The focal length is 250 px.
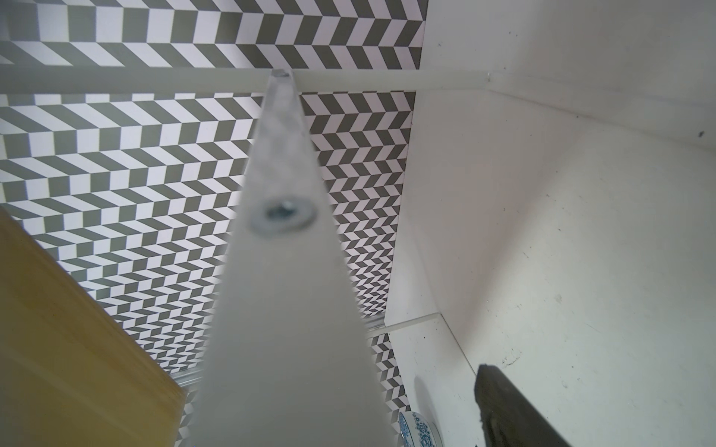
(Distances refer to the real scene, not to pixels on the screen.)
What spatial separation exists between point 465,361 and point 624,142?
0.855ft

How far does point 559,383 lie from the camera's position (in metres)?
0.18

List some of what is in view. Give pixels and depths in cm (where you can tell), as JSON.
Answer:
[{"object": "shelf", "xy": [282, 278]}, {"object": "saucer", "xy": [418, 431], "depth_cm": 42.8}]

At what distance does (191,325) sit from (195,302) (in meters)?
0.10

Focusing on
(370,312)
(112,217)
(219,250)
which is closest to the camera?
(112,217)

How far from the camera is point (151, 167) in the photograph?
319 millimetres

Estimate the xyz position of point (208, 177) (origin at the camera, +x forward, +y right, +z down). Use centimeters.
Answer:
(35.1, -23.3, -7.2)

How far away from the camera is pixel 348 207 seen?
0.47 metres

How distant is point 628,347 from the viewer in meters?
0.14

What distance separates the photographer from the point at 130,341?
0.682ft

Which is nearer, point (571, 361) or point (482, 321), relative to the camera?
point (571, 361)

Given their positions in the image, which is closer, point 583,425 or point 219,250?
point 583,425

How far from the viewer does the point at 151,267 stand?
0.43 m

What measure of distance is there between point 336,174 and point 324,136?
0.07m

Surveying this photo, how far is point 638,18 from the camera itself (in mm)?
111

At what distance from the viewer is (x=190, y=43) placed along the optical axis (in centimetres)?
25.3

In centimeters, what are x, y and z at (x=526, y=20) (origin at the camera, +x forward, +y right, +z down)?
(16.0, 9.8, -12.8)

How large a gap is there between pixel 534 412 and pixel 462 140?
0.724 ft
